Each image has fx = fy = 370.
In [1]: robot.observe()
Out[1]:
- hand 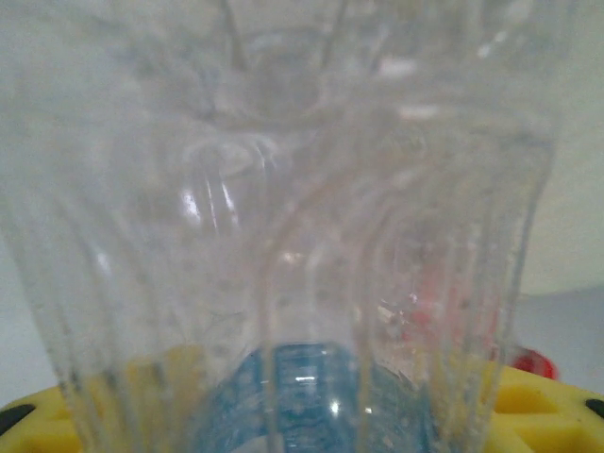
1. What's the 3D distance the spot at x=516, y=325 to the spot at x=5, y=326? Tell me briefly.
About 15.2 inches.
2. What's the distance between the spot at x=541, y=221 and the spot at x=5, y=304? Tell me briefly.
Close to 12.8 inches.
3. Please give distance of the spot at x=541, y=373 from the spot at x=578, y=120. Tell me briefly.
Roughly 7.3 inches.
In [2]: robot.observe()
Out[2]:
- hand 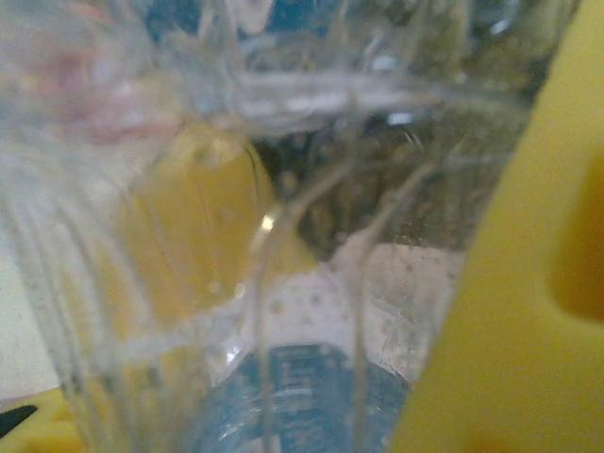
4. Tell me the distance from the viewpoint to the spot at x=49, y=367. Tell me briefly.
11.2 inches from the camera.
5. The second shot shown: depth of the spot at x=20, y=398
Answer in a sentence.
It's 11.8 inches away.
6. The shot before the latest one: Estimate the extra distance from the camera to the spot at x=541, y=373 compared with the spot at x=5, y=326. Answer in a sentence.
It's 2.3 inches farther away.
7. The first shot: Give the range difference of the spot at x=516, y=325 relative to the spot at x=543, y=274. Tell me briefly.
Looks like 2.9 inches.
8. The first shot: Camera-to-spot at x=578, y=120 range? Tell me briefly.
About 7.2 inches from the camera.
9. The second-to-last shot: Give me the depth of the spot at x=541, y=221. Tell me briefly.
Approximately 8.9 inches.
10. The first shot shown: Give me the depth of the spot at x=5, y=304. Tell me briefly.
About 8.5 inches from the camera.
